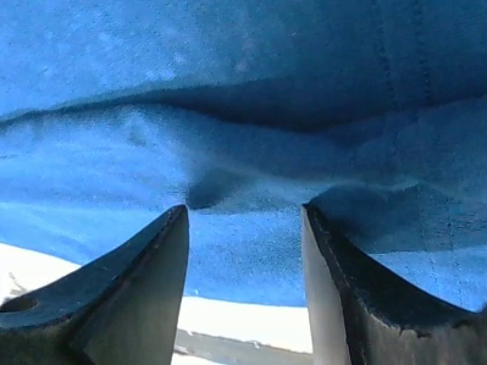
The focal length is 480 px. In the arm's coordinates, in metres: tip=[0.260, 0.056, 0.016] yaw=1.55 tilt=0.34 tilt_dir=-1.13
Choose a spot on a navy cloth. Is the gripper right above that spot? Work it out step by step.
Navy cloth: pixel (103, 45)
Where the gripper would land: (245, 212)
Gap right in the picture ≈ -0.033 m
Gap up in the picture ≈ 0.058 m
Picture right, in the arm's axes = (cos(yaw), sin(yaw)) = (cos(1.55), sin(1.55)) = (0.021, 1.000)
Picture up, in the arm's axes = (-sin(yaw), cos(yaw)) = (-1.000, 0.021)
Move = gap right · picture right + gap up · picture up = -0.033 · (0.021, 1.000) + 0.058 · (-1.000, 0.021) = (-0.059, -0.032) m
New position = tip + move = (0.260, 0.056) + (-0.059, -0.032) = (0.201, 0.024) m
Length of the move = √((-0.059)² + (-0.032)²) = 0.067 m
Lined up (within 0.02 m)? 0.067 ≥ 0.02, so no
